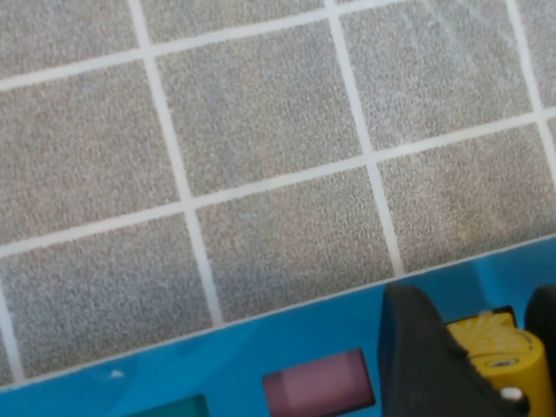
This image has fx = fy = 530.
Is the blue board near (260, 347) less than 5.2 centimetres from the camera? nope
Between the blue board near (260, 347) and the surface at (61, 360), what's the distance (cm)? Around 4.6 centimetres, point to point.
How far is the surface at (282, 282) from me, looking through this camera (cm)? 12.8 centimetres, roughly.
